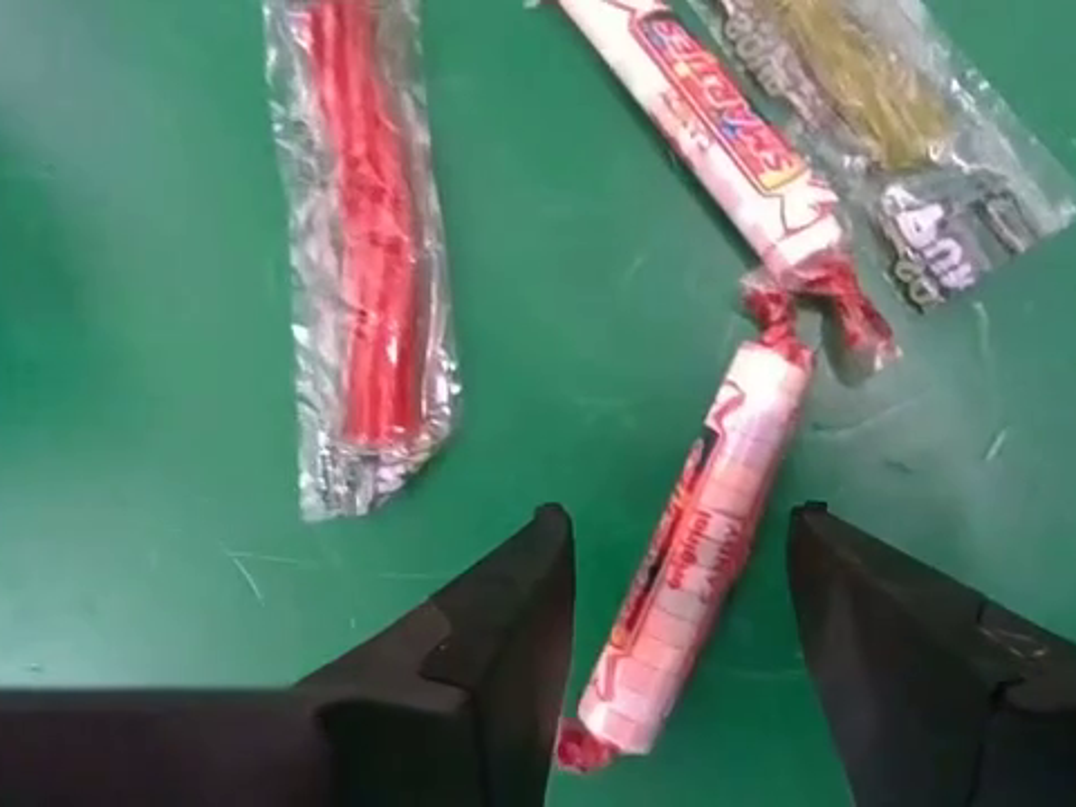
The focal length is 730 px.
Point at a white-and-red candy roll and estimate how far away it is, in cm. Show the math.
Position in the image: (705, 534)
Opposite edges: (653, 542), (733, 578)
Span in pixels = √((733 - 653)² + (578 - 542)²) = 88 px
Physical span ≈ 1.3 cm
Distance = focal length × physical span / span in pixels = 730 × 1.3 / 88 = 10.8 cm
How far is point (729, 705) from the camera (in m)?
0.112
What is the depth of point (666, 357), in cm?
11.8
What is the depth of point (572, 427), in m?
0.120
